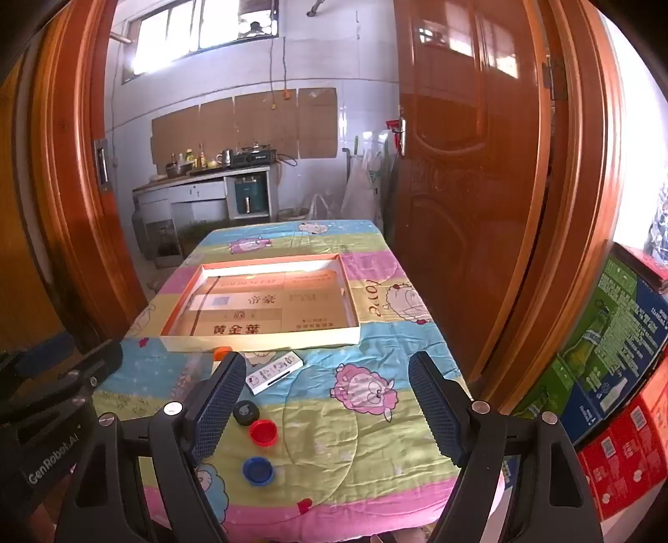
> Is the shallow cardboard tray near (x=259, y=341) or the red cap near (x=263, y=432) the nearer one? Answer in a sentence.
Of the shallow cardboard tray near (x=259, y=341) and the red cap near (x=263, y=432), the lower depth value goes to the red cap.
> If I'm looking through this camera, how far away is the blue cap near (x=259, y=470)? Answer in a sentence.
The blue cap near (x=259, y=470) appears at a camera distance of 19.9 centimeters.
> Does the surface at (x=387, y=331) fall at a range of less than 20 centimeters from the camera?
No.
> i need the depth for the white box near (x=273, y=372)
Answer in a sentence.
The white box near (x=273, y=372) has a depth from the camera of 30.5 centimeters.
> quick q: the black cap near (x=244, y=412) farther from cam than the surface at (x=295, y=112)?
No.
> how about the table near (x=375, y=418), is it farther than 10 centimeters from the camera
Yes.
